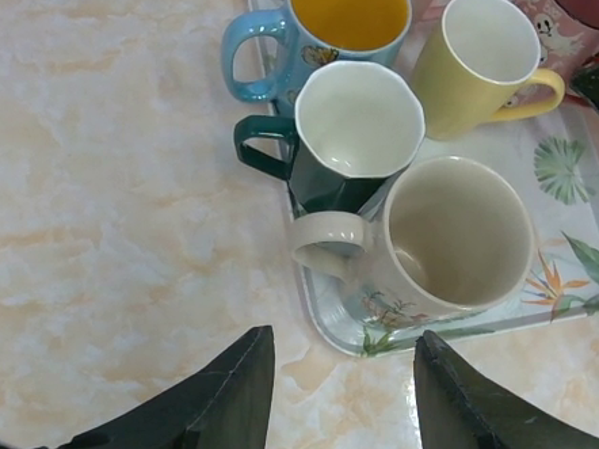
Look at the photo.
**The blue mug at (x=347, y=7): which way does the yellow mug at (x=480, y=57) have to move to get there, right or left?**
Left.

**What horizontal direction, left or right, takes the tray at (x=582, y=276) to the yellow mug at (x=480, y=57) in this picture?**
Left.

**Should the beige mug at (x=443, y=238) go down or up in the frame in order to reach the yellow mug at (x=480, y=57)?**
Up.

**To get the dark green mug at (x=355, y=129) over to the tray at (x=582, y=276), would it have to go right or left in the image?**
Right.

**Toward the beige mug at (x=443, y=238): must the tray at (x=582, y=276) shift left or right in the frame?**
Left.

